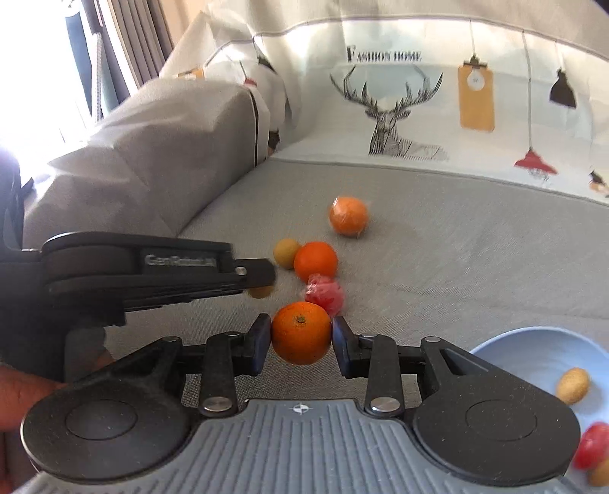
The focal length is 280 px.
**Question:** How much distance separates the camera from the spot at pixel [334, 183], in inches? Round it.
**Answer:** 14 inches

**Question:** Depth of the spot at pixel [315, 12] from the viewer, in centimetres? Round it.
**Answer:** 36 centimetres

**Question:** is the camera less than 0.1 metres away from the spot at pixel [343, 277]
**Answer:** No

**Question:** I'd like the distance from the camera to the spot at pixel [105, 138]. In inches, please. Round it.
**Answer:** 9 inches

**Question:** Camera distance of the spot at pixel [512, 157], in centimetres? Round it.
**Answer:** 33 centimetres

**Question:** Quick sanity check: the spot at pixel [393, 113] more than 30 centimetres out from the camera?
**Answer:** Yes

